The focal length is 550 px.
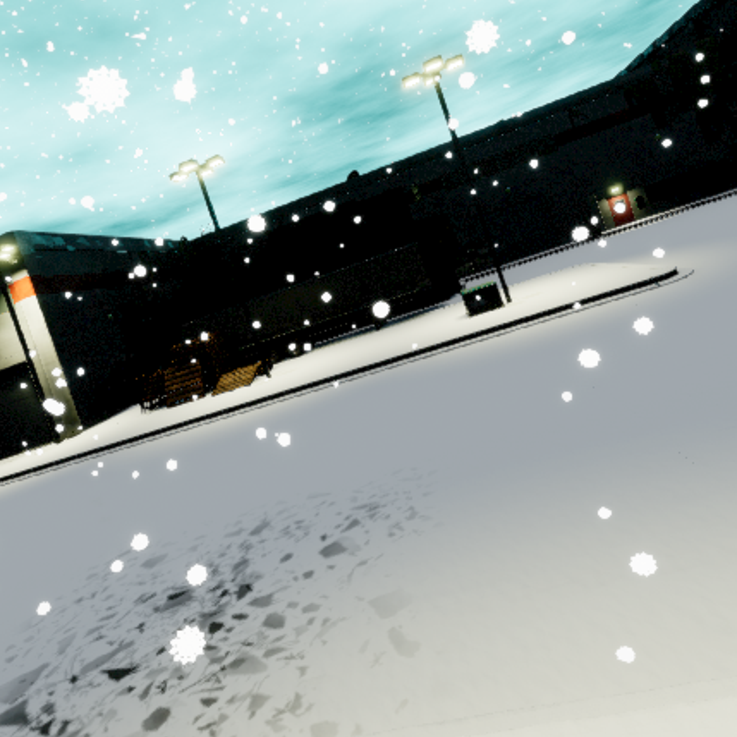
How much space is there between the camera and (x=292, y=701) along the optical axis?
5048mm

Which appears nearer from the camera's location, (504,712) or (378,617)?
(504,712)

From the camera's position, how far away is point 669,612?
4811 mm

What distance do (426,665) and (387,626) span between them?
0.73m

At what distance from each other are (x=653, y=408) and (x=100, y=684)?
26.5ft

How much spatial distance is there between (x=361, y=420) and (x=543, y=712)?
941 centimetres

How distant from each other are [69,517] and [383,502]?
8998 millimetres

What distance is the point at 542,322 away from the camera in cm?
1795

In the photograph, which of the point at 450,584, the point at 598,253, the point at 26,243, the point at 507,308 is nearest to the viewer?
the point at 450,584

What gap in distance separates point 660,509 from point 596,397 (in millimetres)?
3951

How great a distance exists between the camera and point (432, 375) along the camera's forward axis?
15655 millimetres

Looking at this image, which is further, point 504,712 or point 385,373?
point 385,373

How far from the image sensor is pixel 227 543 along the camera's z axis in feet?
28.6

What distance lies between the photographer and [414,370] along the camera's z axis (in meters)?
17.1

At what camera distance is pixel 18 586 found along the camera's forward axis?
9.77 meters

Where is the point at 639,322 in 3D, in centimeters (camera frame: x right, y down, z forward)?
(182, -34, 393)

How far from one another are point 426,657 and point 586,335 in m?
11.1

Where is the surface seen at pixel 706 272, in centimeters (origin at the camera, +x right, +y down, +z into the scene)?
(1001, -300, 1735)

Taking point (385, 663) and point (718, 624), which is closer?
point (718, 624)

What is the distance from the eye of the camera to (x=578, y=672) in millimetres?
4500

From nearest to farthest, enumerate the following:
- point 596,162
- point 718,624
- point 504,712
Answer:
point 504,712
point 718,624
point 596,162

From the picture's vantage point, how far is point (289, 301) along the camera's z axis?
3204 centimetres

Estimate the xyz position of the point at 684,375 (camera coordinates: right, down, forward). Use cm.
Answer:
(511, 4, 966)
